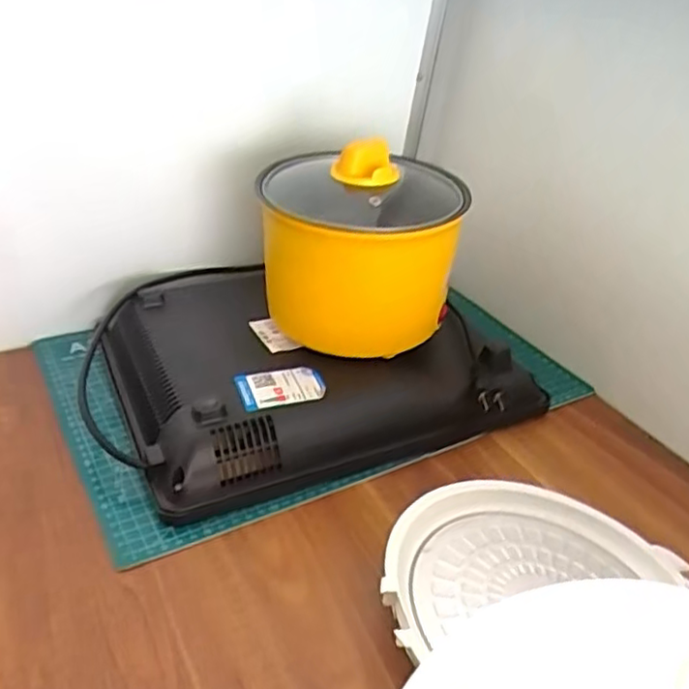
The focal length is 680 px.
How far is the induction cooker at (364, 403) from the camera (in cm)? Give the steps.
Opposite edges: (149, 488), (533, 378)
Actual size ≈ 36.3 cm
Apparent size = sqrt((533 - 149)^2 + (488 - 378)^2) = 399 px
Distance = focal length * actual size / apparent size = 680 * 36.3 / 399 = 61.9 cm
